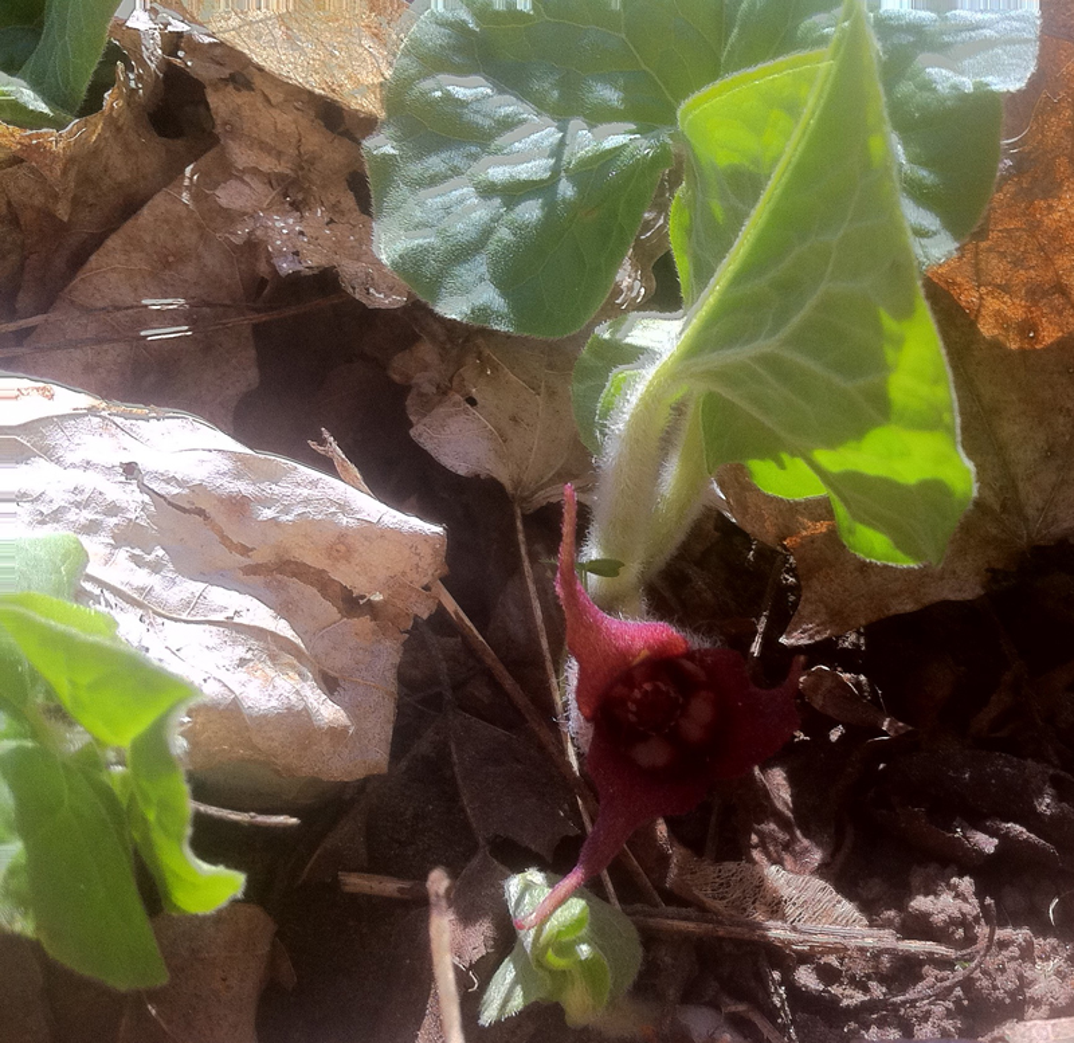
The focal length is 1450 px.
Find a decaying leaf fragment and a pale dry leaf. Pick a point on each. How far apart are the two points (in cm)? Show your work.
Decaying leaf fragment: at (287, 173), depth ≈ 18.0 cm
Pale dry leaf: at (214, 253), depth ≈ 17.7 cm
Offset in the image plane ≈ 1.3 cm
Depth offset = 18.0 - 17.7 = 0.3 cm
Distance = √(offset in the image plane² + depth offset²) = √(1.3² + 0.3²) = 1.3 cm
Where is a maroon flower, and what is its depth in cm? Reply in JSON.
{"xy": [653, 720], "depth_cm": 13.6}
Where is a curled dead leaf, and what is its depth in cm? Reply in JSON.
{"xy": [234, 576], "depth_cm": 14.2}
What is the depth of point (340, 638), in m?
0.145
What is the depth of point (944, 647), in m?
0.157
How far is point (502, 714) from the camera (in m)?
0.152
